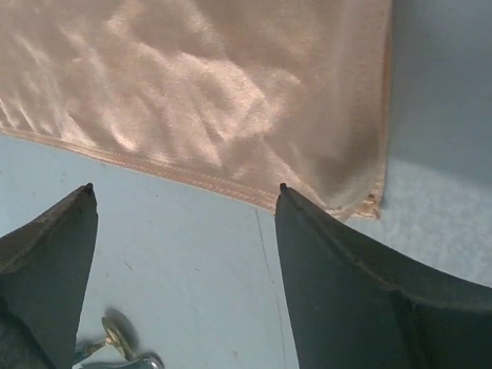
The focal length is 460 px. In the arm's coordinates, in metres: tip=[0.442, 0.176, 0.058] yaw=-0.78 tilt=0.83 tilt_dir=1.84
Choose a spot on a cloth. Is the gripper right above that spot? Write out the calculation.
Cloth: at (144, 26)
Spot straight below the gripper: (263, 145)
Error right in the image ≈ -0.066 m
Error up in the image ≈ 0.035 m
Image right, in the arm's axes = (cos(yaw), sin(yaw)) = (cos(-0.78), sin(-0.78)) = (0.711, -0.703)
Image up, in the arm's axes = (-sin(yaw), cos(yaw)) = (0.703, 0.711)
Move = error right · image right + error up · image up = -0.066 · (0.711, -0.703) + 0.035 · (0.703, 0.711) = (-0.022, 0.071) m
Goal = tip + move = (0.442, 0.176) + (-0.022, 0.071) = (0.420, 0.247) m
Distance to move = √((-0.022)² + 0.071²) = 0.074 m
Lined up (within 0.02 m)? 0.074 ≥ 0.02, so no
